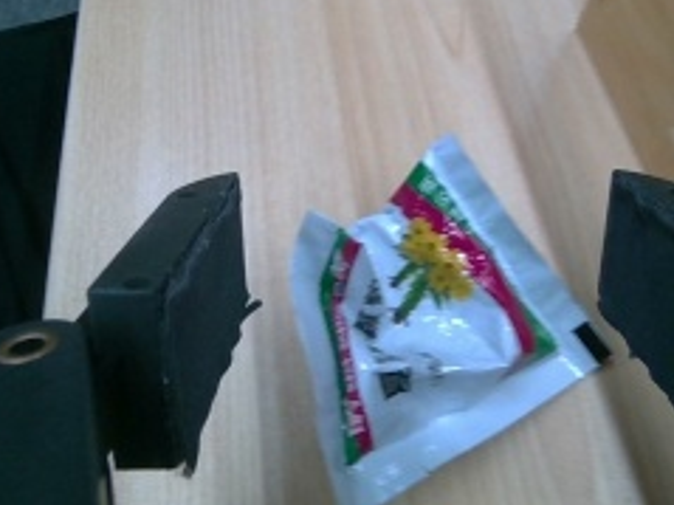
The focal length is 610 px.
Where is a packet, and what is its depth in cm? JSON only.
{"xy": [449, 337], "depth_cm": 14.3}
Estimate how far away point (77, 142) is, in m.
0.18
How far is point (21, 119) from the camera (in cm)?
26.9
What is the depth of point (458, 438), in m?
0.13
